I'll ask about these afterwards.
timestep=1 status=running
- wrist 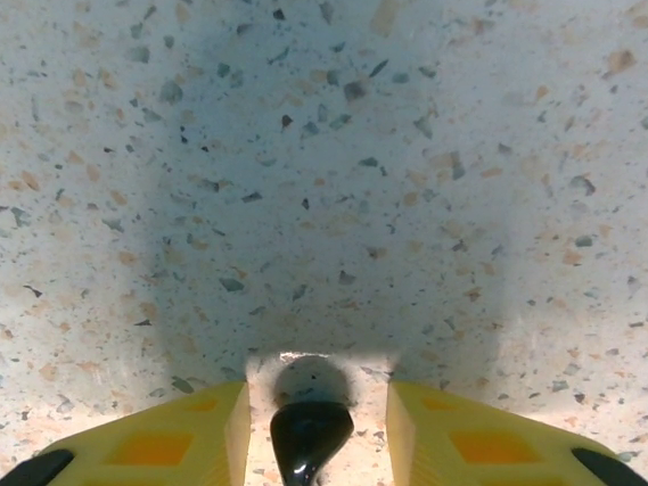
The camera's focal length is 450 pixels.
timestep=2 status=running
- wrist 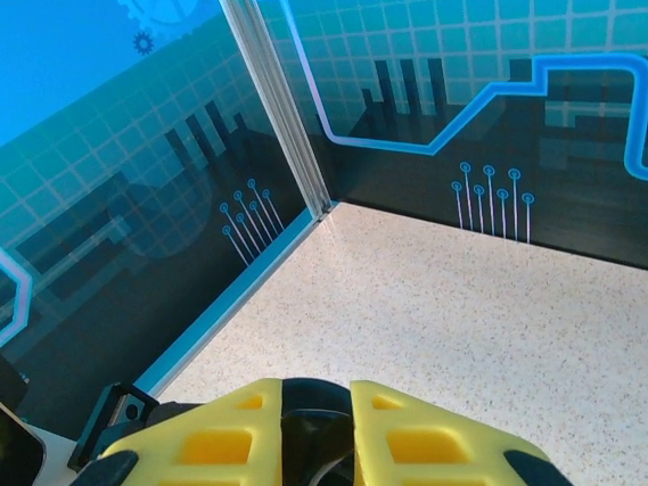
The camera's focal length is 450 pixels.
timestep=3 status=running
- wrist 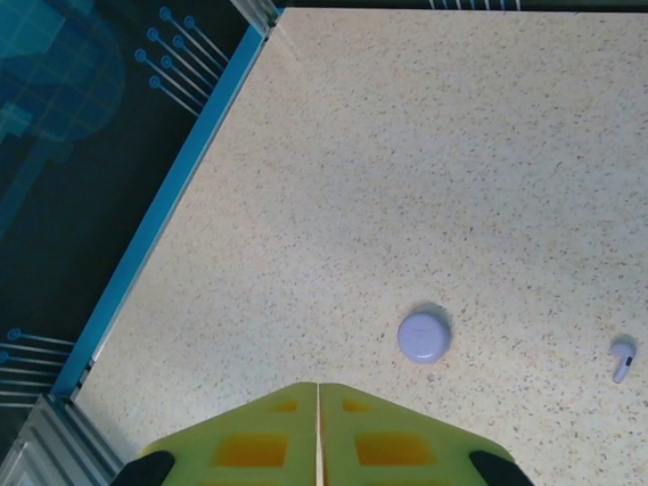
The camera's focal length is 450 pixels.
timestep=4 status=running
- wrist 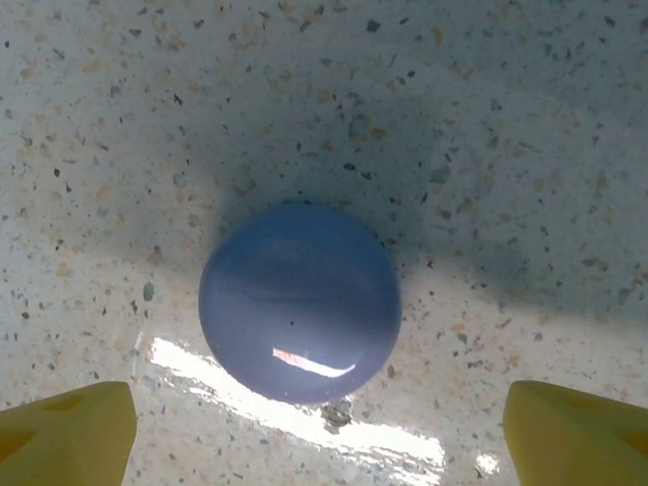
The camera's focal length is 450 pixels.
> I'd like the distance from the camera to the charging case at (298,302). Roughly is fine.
0.10 m
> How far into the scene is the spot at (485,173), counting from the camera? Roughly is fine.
0.11 m
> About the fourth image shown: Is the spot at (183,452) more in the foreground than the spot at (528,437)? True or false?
False
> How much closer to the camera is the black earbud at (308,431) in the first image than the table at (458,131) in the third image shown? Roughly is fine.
0.42 m
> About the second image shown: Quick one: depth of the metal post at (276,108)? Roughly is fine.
0.82 m
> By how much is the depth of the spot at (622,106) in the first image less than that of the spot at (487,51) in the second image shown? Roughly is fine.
0.47 m
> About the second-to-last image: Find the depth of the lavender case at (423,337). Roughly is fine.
0.43 m
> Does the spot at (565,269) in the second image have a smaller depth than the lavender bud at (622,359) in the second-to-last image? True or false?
False
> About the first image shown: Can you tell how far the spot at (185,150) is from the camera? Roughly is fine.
0.07 m
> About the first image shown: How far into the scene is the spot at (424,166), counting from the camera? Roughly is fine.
0.07 m
